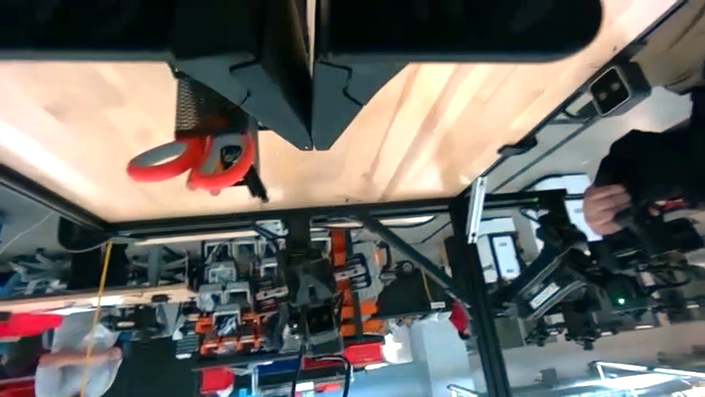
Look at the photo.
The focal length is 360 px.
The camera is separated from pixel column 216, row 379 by 2.09 m.
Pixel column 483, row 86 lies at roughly 0.41 m from the camera.
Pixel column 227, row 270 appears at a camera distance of 2.19 m.
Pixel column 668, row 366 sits 3.70 m from the camera.
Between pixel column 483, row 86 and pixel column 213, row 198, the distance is 0.47 m.
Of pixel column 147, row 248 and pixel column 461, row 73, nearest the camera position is pixel column 461, row 73.
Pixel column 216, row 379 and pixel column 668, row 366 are 4.49 m apart.
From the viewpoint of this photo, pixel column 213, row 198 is 0.63 m away.
